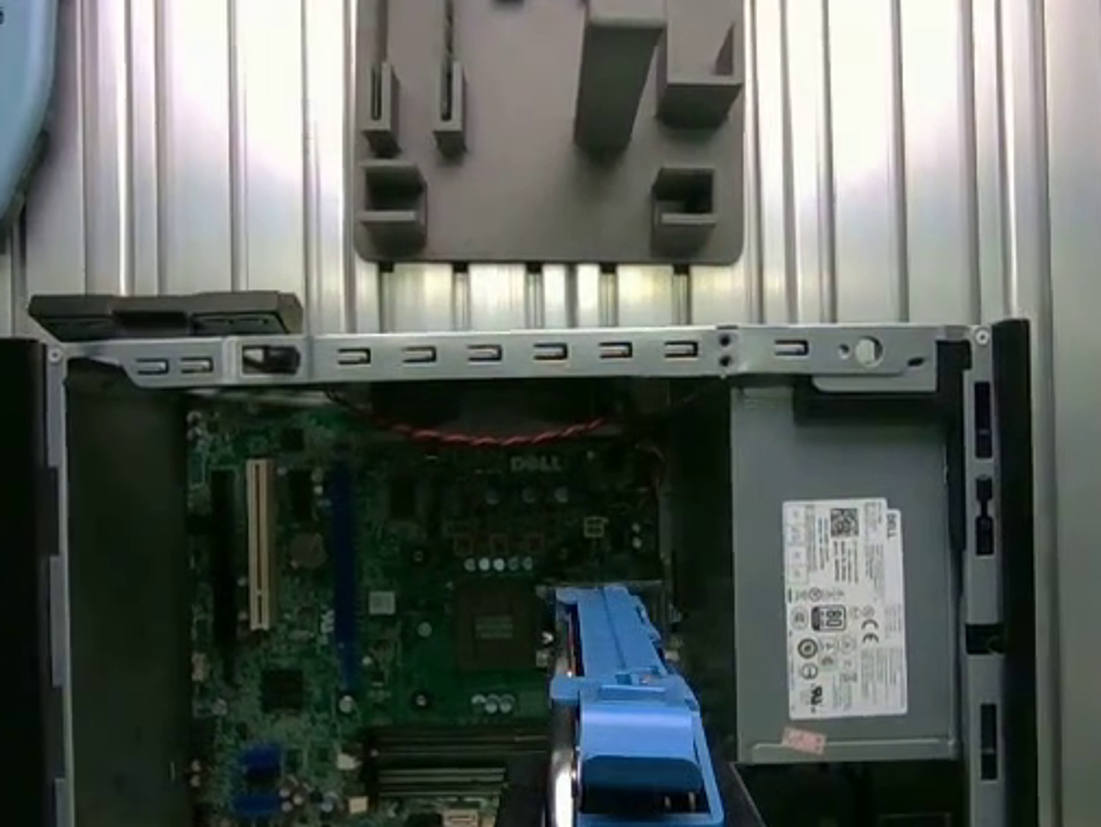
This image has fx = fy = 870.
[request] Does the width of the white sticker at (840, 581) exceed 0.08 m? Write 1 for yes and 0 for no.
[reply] 0
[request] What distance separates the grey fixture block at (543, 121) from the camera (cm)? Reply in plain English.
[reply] The distance from the camera to the grey fixture block at (543, 121) is 46 cm.
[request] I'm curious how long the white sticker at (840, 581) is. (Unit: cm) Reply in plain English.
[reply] The estimated length of the white sticker at (840, 581) is 8 cm.
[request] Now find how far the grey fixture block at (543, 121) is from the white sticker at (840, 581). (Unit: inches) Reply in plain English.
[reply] A straight line from the white sticker at (840, 581) to the grey fixture block at (543, 121) would be 11 in long.
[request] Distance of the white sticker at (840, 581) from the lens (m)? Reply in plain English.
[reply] The white sticker at (840, 581) is at a depth of 0.31 m.
